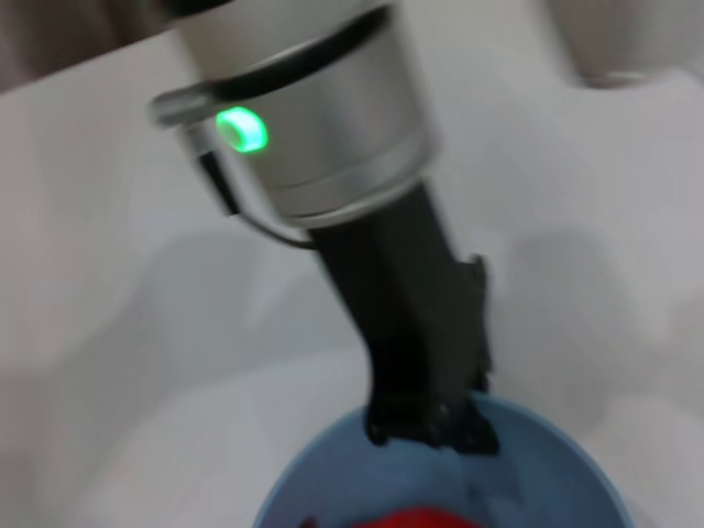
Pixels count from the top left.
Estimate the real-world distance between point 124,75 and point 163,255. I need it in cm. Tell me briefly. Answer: It comes to 21.1 centimetres.
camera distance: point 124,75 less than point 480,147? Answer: No.
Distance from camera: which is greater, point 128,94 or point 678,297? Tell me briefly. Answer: My answer is point 128,94.
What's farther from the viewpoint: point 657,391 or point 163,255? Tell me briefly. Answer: Point 163,255 is the farther one.
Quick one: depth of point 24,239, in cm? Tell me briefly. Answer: Roughly 49.8 centimetres.
